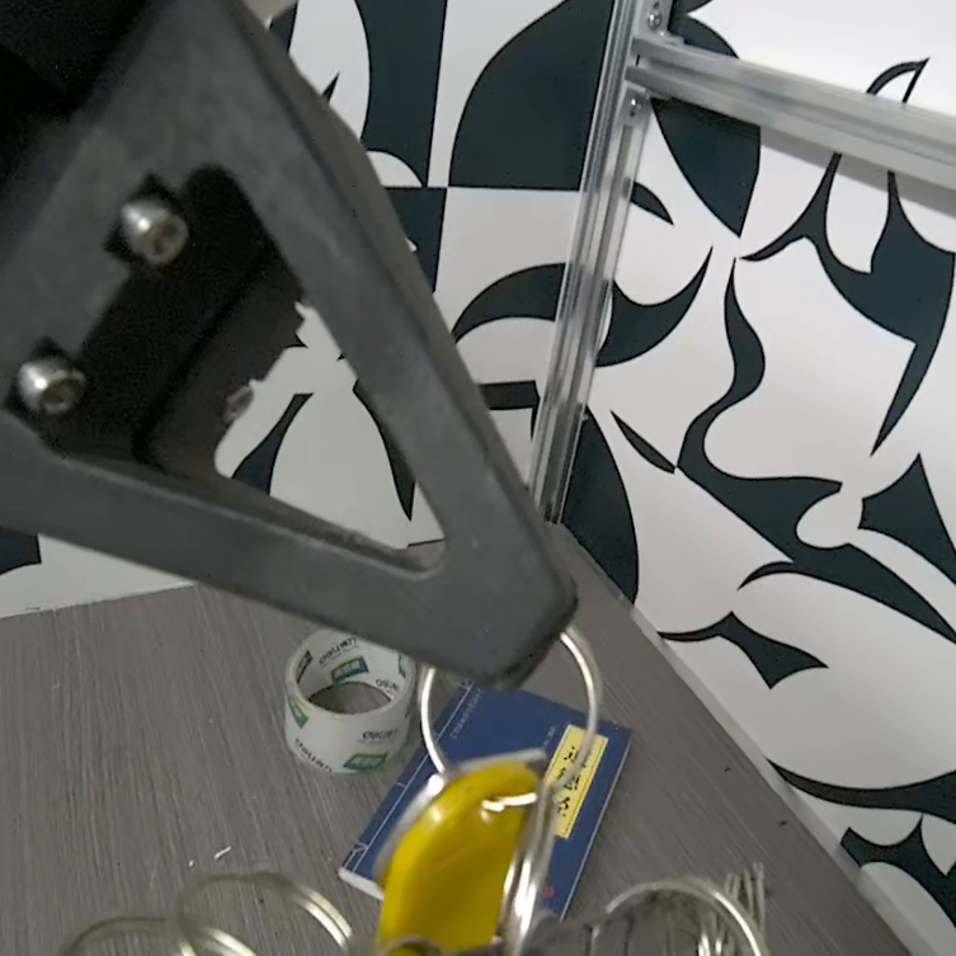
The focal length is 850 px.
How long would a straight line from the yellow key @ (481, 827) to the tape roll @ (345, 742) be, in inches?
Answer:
18.2 inches
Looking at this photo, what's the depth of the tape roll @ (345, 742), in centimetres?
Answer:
55.2 centimetres
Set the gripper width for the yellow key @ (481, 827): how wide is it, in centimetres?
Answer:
1.5 centimetres
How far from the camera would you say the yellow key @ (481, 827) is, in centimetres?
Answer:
11.2 centimetres
